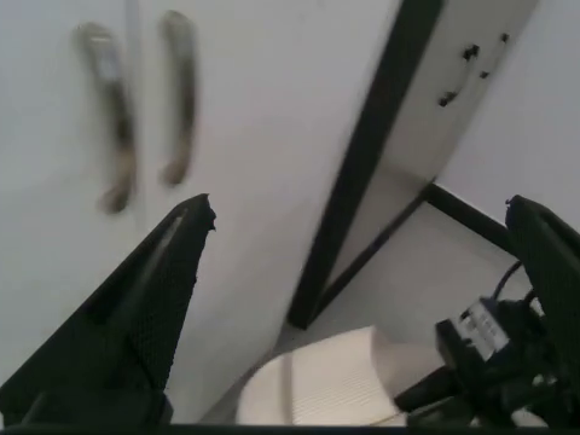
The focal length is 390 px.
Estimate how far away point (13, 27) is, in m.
0.168
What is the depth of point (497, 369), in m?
0.238
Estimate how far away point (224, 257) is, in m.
0.398
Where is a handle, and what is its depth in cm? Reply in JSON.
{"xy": [98, 41], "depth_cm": 20.3}
